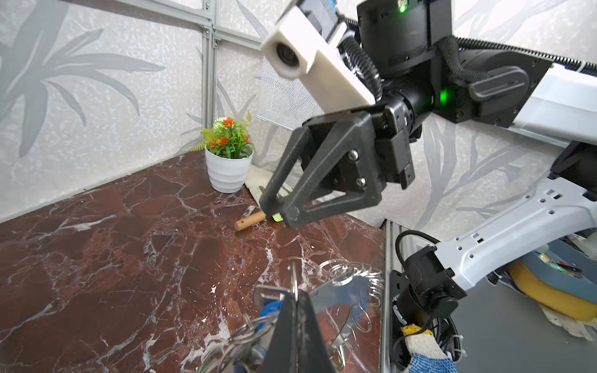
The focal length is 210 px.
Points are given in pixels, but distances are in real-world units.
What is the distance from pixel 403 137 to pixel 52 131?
65.5 cm

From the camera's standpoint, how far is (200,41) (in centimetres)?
66.4

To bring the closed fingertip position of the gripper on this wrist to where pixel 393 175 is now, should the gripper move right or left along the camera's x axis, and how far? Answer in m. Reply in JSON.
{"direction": "right", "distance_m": 0.078}

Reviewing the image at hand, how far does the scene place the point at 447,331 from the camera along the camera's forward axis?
423mm

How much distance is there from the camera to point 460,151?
1.835ft

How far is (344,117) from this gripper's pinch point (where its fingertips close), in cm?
12.0

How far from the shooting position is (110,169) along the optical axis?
1.846ft

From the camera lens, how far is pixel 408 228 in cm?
69.6

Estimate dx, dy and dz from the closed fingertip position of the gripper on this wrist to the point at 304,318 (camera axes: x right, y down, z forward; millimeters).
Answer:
(3, -6, -18)

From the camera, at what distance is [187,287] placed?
37.5cm

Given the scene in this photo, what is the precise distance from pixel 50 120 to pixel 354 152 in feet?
2.031

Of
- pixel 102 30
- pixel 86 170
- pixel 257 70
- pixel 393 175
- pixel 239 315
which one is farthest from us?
pixel 257 70

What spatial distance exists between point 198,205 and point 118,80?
341 millimetres

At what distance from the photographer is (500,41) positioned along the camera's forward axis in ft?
1.494

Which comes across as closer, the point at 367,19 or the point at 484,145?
the point at 367,19

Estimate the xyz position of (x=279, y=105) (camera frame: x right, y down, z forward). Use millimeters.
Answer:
(-55, -233, 651)

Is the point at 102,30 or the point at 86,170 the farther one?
the point at 86,170

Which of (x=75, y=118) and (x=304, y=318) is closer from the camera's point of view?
(x=304, y=318)

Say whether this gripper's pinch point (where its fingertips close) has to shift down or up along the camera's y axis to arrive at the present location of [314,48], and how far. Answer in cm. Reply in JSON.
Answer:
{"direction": "up", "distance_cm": 13.5}

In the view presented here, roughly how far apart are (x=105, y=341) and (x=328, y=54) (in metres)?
0.433

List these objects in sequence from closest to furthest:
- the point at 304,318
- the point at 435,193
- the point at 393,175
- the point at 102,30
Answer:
the point at 304,318 → the point at 393,175 → the point at 102,30 → the point at 435,193

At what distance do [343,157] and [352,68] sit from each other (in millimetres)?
66

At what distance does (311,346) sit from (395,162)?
5.06 inches

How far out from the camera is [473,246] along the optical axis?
0.329m

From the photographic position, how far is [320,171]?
0.470 feet

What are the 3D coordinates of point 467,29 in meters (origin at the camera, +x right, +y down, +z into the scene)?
(0.380, -0.326, 0.468)

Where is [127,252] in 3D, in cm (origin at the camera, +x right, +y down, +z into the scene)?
(-32.4, 12.0, 39.9)
